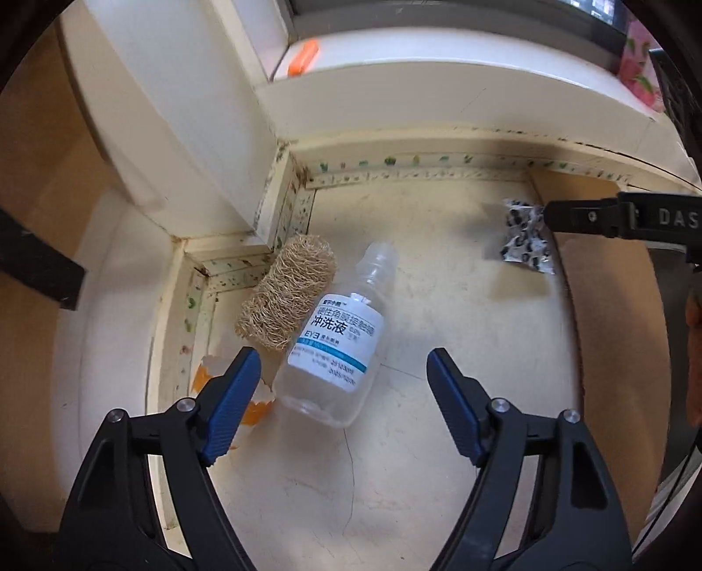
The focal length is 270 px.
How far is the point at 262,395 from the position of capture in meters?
0.171

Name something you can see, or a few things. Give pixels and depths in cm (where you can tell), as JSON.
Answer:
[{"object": "eggshell", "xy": [259, 395]}, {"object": "white windowsill", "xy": [439, 88], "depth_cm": 18.0}, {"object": "black-and-white crumpled wrapper", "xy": [527, 240], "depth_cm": 18.2}, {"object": "white wall column", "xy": [184, 132], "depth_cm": 12.4}, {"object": "cream countertop", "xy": [439, 308], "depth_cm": 19.9}, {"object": "clear plastic bottle", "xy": [334, 347]}]

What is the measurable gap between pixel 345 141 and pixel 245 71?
0.115 meters

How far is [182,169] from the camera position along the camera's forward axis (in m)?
0.142

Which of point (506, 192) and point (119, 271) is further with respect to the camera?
point (506, 192)

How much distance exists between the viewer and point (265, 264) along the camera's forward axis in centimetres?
23.1

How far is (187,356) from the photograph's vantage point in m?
0.216

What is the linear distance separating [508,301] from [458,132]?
6.33 inches

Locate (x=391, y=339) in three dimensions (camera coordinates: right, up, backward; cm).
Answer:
(3.5, -4.8, -19.8)

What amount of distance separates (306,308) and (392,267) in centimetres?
7.6

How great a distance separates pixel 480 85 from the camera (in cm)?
16.7

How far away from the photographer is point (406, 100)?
0.197 metres

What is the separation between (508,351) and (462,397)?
133 mm

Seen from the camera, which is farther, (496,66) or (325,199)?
(325,199)

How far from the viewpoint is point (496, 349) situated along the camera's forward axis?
17.8cm

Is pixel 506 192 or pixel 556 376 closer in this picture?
pixel 556 376

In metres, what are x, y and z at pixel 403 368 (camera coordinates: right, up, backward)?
(0.043, -0.068, -0.188)

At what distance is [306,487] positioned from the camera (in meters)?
0.163
